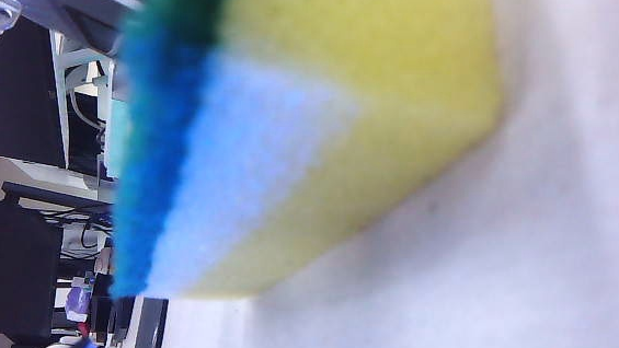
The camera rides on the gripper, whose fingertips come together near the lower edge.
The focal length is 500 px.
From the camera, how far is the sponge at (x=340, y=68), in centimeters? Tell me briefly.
About 3 cm.
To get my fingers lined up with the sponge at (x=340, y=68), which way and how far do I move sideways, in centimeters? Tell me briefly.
Something like 1 cm to the right.
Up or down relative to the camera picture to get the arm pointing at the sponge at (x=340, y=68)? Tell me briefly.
Up from the camera's view.
